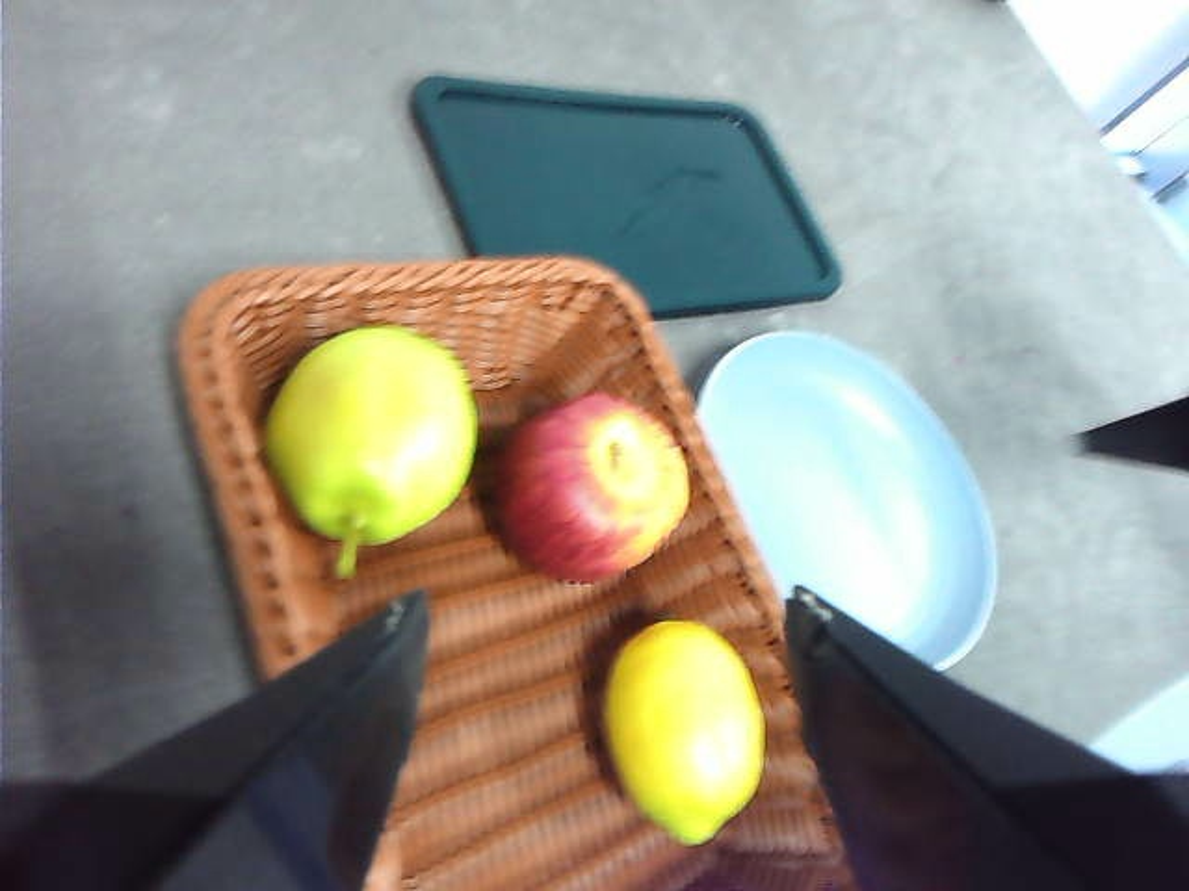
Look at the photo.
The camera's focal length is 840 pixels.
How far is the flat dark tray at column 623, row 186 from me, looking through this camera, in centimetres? 51.7 cm or so.
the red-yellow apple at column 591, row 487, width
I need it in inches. Best guess: 3.1 in.
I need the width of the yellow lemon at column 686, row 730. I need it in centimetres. I'd put it at 5.9 cm.
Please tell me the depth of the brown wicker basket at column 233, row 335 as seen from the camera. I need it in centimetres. Roughly 29.5 cm from the viewpoint.
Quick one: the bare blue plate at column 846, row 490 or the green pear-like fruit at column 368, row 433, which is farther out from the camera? Looks like the bare blue plate.
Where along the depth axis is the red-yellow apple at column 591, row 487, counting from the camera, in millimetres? Roughly 312 mm from the viewpoint.
